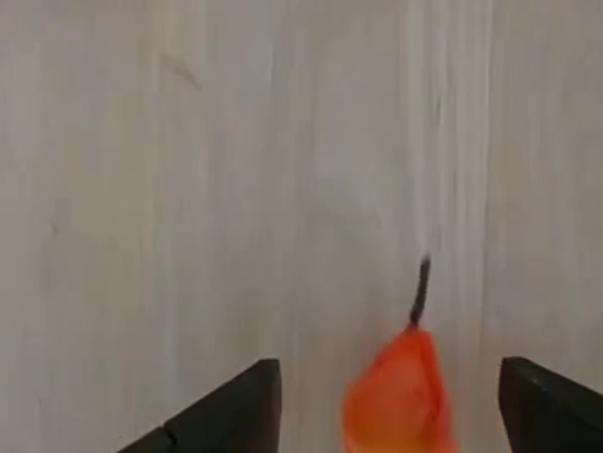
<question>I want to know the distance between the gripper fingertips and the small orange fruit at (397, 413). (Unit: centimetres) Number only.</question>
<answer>1.3</answer>
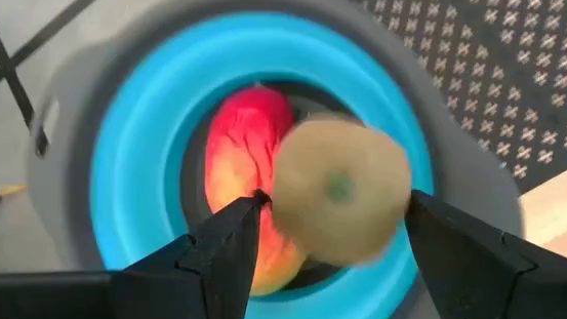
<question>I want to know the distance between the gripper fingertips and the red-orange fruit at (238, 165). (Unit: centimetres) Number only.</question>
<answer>8.6</answer>
